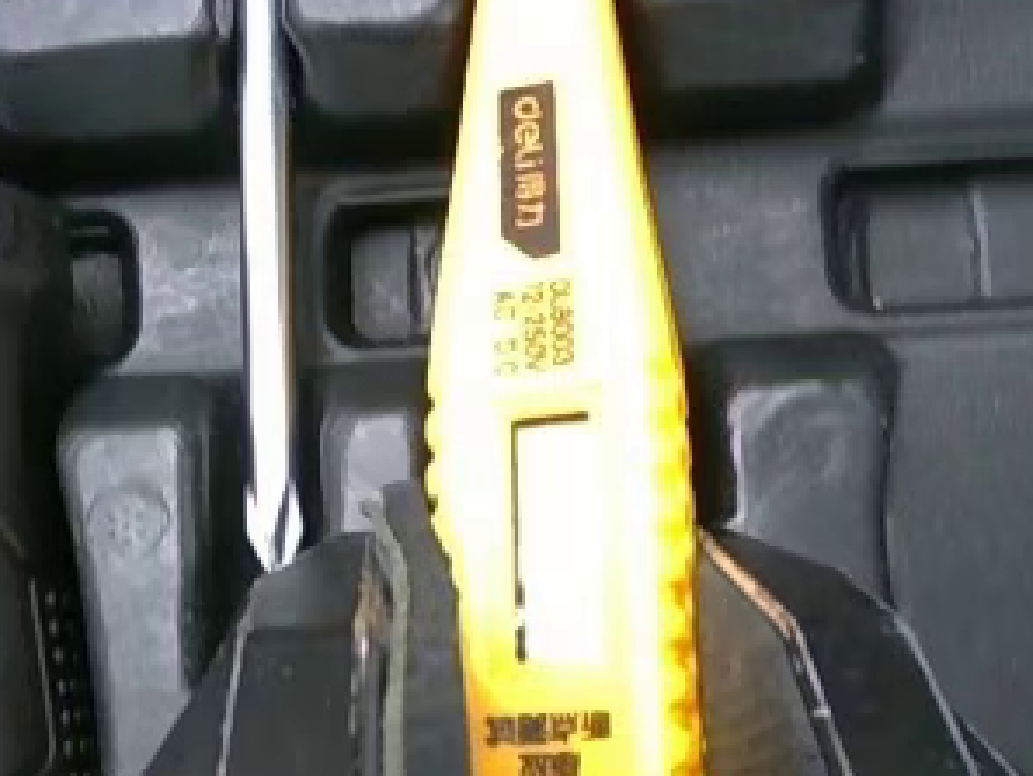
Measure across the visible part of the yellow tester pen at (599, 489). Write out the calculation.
Physical size: about 1.8 cm
Opposite edges: (437, 501), (690, 483)
Apparent size = sqrt((690 - 437)^2 + (501 - 483)^2) = 254 px
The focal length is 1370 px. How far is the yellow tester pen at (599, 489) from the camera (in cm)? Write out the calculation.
Distance = focal length * physical size / apparent size = 1370 * 1.8 / 254 = 9.7 cm
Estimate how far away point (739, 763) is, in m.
0.08
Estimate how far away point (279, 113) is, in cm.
11.6
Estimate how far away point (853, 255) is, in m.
0.12
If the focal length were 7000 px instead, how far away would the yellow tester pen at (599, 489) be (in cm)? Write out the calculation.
Distance = focal length * physical size / apparent size = 7000 * 1.8 / 254 = 49.6 cm
